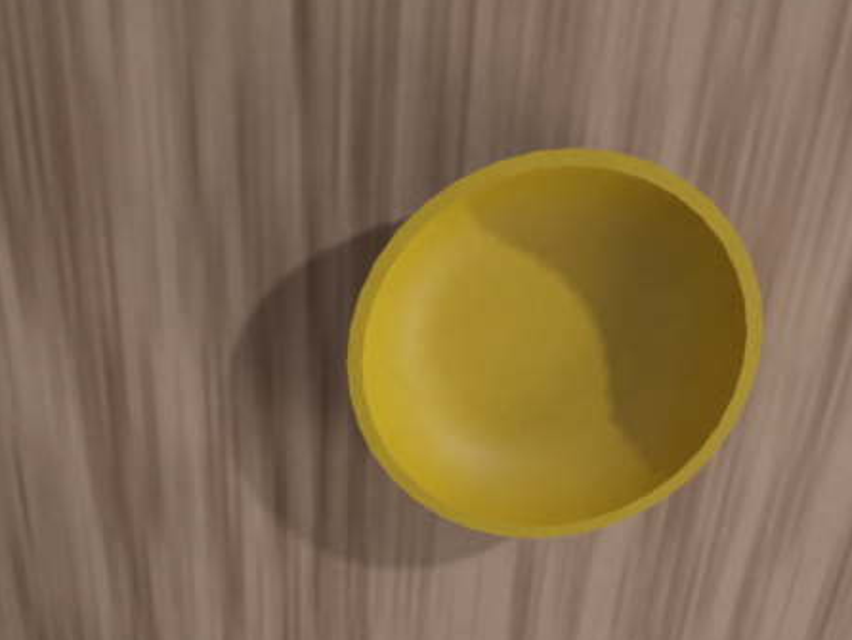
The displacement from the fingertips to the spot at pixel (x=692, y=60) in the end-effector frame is 6.1 cm right, 4.5 cm up and 11.2 cm forward.
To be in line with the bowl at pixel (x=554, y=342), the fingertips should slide 4.0 cm right.
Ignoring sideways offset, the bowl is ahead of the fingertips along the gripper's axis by 10.7 cm.
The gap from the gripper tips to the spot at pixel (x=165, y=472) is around 12.8 cm.
